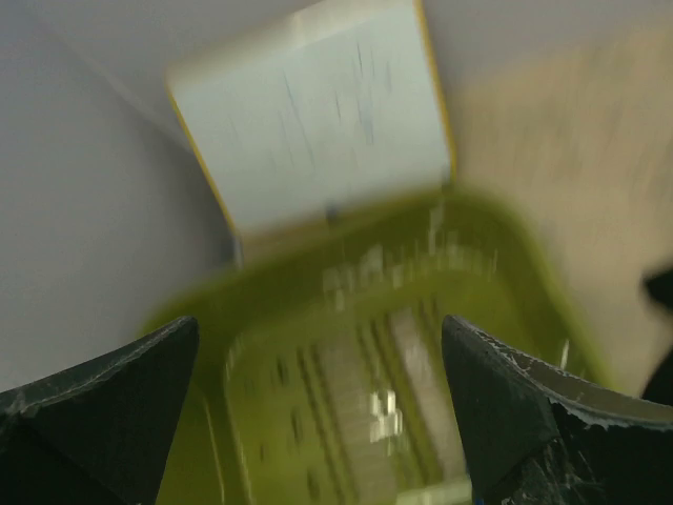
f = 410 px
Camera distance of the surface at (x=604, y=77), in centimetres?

49.1

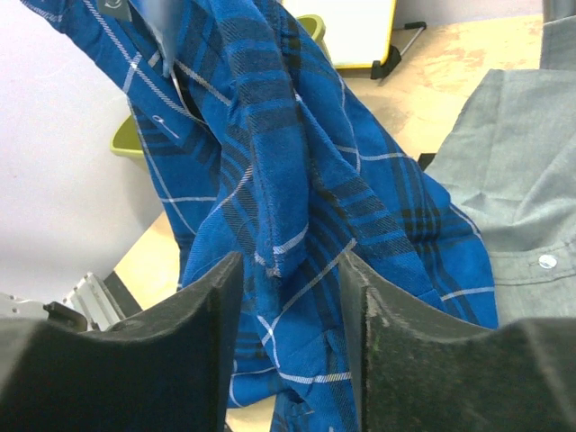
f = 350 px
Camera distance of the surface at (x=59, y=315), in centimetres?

42.0

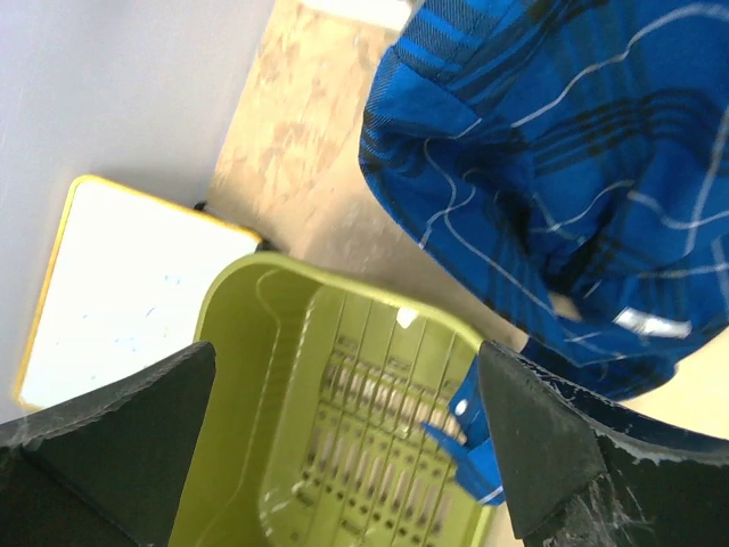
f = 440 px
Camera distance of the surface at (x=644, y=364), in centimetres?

34.5

